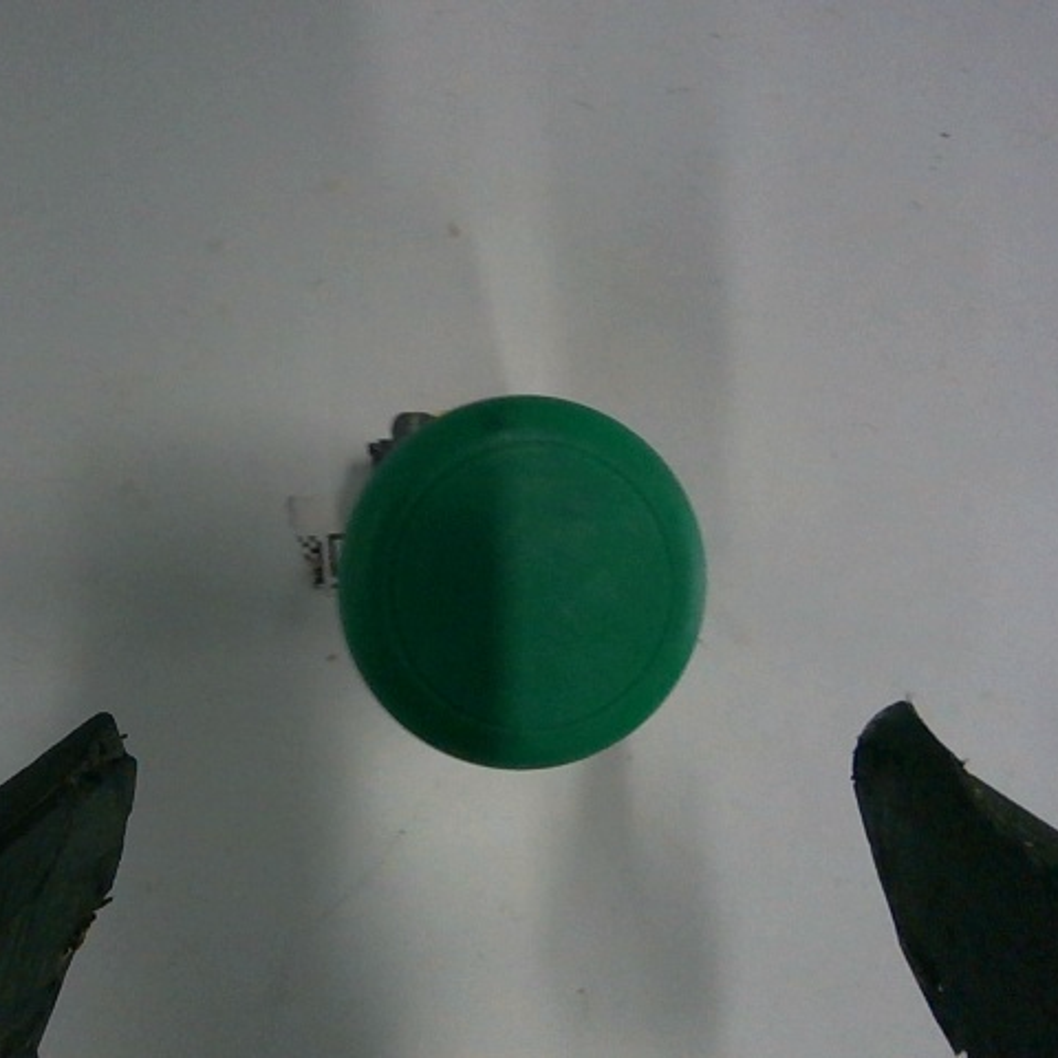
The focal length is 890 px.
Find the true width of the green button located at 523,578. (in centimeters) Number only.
3.9

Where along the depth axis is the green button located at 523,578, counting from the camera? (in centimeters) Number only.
9.0

